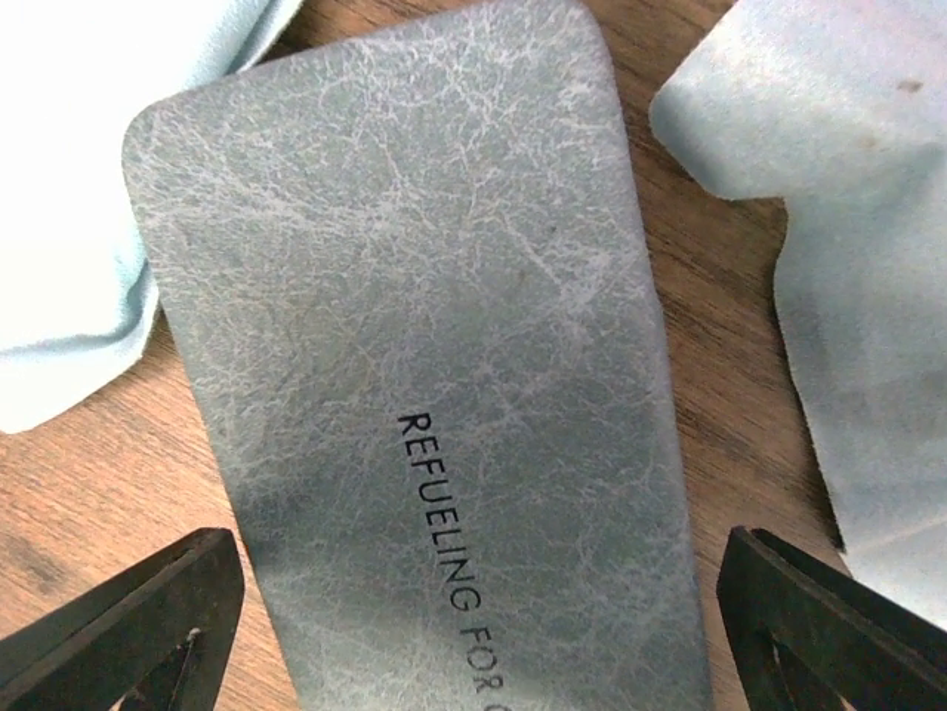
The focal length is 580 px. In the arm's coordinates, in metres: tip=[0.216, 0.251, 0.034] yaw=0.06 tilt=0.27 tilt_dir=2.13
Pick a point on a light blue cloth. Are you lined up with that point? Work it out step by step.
Light blue cloth: pixel (86, 62)
Going straight down, the gripper lands at: (480, 564)
Gap right in the image ≈ -0.072 m
Gap up in the image ≈ 0.083 m
Image right, in the arm's axes = (cos(yaw), sin(yaw)) = (cos(0.06), sin(0.06)) = (0.998, 0.060)
Image up, in the arm's axes = (-sin(yaw), cos(yaw)) = (-0.060, 0.998)
Move = gap right * image right + gap up * image up = -0.072 * (0.998, 0.060) + 0.083 * (-0.060, 0.998) = (-0.077, 0.079) m
Goal = tip + move = (0.216, 0.251) + (-0.077, 0.079) = (0.139, 0.330) m
Length of the move = sqrt((-0.077)^2 + 0.079^2) = 0.110 m
Lined up (within 0.02 m)? 0.110 >= 0.02, so no
